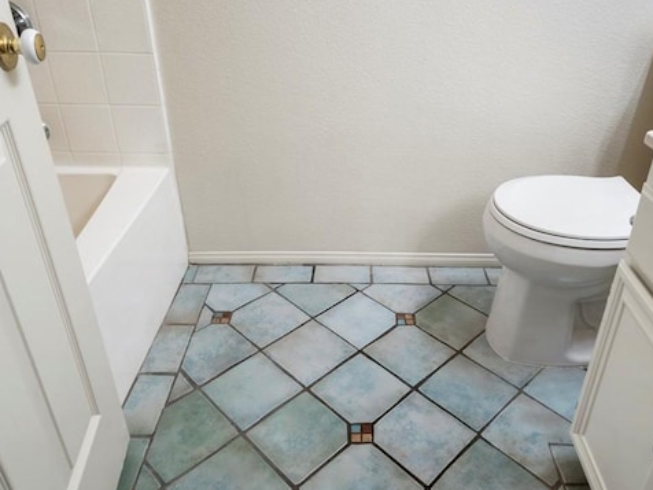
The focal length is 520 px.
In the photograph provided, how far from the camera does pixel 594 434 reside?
0.98 metres

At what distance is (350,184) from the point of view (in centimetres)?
179

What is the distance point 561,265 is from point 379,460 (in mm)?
643

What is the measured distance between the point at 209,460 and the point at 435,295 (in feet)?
2.98

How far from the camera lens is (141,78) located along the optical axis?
1618mm

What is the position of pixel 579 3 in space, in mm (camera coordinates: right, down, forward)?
(745, -711, 1458)

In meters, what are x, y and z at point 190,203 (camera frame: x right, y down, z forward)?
(-0.48, -0.15, 1.86)

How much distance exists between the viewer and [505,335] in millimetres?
1504

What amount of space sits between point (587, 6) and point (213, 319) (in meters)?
1.50

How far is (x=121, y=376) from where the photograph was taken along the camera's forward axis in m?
1.41

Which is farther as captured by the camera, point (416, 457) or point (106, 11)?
point (106, 11)

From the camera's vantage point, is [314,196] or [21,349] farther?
[314,196]

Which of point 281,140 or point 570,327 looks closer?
point 570,327

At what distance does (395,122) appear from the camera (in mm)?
1670

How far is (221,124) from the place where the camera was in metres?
1.70

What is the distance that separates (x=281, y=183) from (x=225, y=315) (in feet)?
1.58

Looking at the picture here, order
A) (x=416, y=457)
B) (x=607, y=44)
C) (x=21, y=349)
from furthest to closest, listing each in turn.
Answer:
(x=607, y=44) → (x=416, y=457) → (x=21, y=349)

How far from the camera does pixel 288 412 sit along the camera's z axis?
4.49 feet

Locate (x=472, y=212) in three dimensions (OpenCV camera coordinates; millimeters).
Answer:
(526, -119, 1828)

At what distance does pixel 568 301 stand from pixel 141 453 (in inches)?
45.3

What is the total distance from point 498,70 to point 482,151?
0.27m

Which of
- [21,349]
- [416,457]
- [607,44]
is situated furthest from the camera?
[607,44]

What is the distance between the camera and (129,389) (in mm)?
1455
